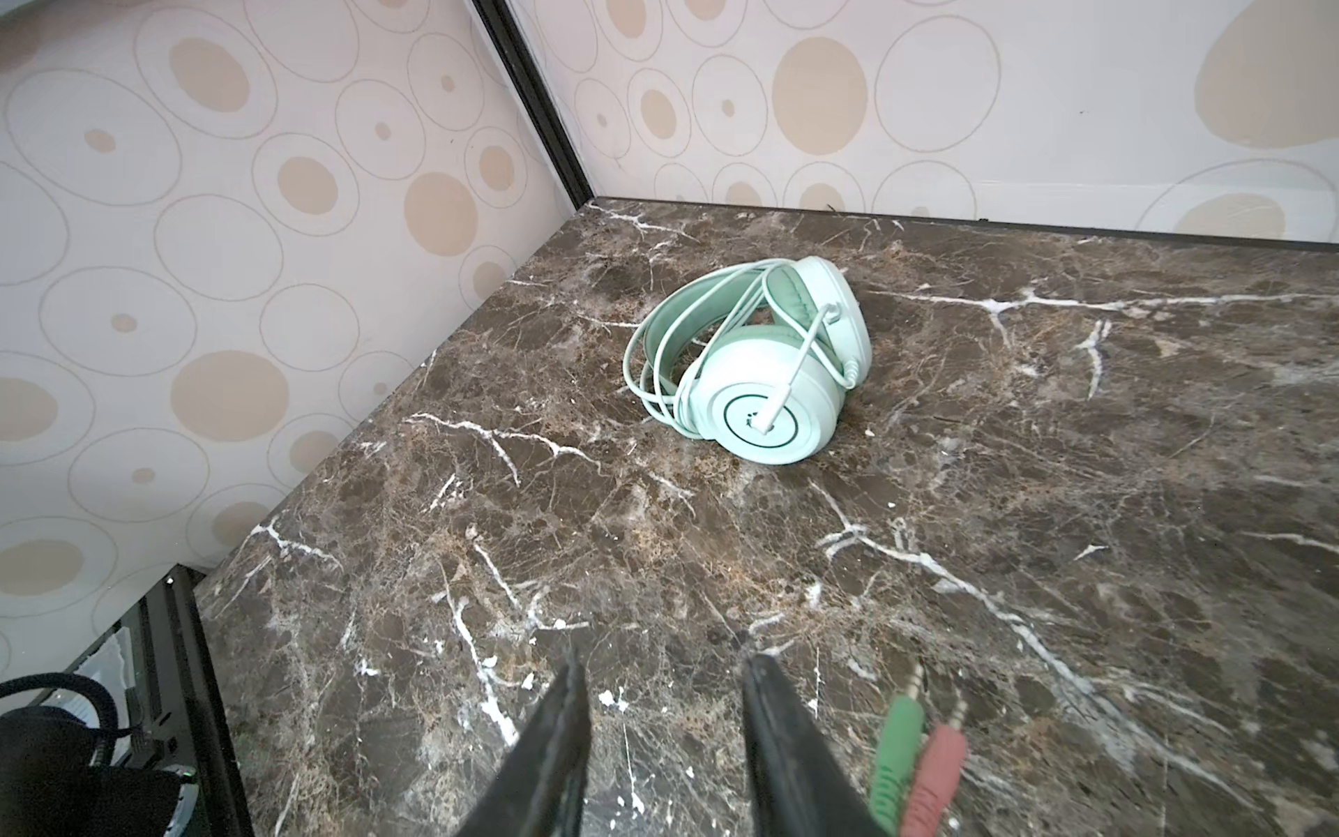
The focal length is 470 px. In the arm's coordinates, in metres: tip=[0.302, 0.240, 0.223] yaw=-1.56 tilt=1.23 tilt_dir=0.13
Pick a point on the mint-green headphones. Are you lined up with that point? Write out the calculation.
Mint-green headphones: pixel (760, 393)
Going straight down, the gripper lands at: (802, 792)
Gap right in the picture: about 0.021 m, ignoring height (the point only appears left of the landing spot because of the viewpoint)
Gap up in the picture: about 0.186 m
Picture right, in the arm's axes = (cos(yaw), sin(yaw)) = (cos(-1.56), sin(-1.56)) = (0.011, -1.000)
Picture up, in the arm's axes = (-sin(yaw), cos(yaw)) = (1.000, 0.011)
Move = gap right * picture right + gap up * picture up = 0.021 * (0.011, -1.000) + 0.186 * (1.000, 0.011) = (0.186, -0.019) m
Target = tip + move = (0.302, 0.240) + (0.186, -0.019) = (0.488, 0.221) m
Length of the move = sqrt(0.186^2 + (-0.019)^2) = 0.187 m
Lined up (within 0.02 m)? 0.187 >= 0.02, so no
